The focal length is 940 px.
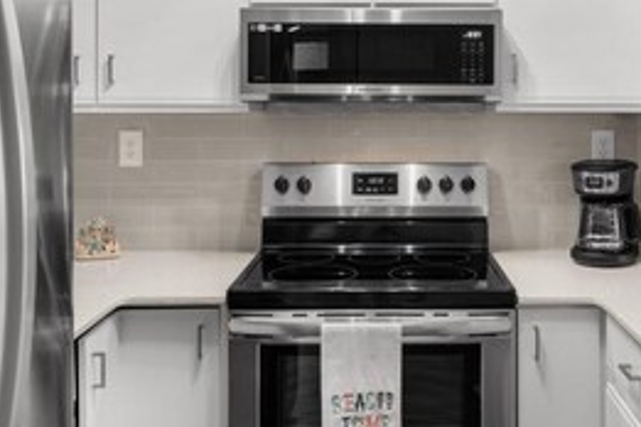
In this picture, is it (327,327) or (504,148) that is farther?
(504,148)

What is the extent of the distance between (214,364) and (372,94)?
2.84ft

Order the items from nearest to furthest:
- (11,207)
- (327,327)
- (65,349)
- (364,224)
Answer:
(11,207), (65,349), (327,327), (364,224)

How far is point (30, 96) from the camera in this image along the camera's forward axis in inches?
40.4

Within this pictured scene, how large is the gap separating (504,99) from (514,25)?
22 centimetres

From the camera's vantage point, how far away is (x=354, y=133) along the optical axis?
10.2 ft

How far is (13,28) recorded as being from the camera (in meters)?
0.85

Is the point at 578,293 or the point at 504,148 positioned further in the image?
the point at 504,148

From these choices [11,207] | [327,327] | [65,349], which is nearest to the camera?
[11,207]

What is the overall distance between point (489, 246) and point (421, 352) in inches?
28.4

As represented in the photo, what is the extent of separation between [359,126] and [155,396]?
42.2 inches

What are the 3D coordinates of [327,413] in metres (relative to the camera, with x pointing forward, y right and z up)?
(2.47, 0.02, -0.50)

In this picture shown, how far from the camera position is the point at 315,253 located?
3.01 m

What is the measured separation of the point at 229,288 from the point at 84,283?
1.55 feet

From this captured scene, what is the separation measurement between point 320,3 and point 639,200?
1259 mm

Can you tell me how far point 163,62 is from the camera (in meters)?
2.83

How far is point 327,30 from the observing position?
2705 mm

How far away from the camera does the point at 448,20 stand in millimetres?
2680

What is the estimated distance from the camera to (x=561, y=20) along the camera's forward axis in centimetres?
274

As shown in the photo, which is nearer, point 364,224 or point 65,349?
point 65,349

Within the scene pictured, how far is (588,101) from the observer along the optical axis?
2.77m

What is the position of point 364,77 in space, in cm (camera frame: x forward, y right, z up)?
(272, 13, 40)

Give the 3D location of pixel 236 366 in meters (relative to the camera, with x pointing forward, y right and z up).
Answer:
(2.51, -0.21, -0.39)
